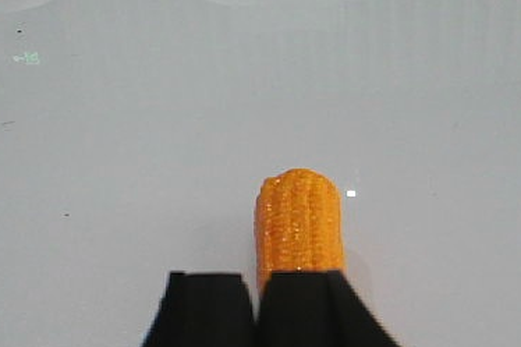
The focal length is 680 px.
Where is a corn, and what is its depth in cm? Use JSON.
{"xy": [297, 204], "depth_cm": 34.7}
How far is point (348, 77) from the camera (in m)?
0.572
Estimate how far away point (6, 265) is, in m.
0.404
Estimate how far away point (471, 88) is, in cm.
53.2
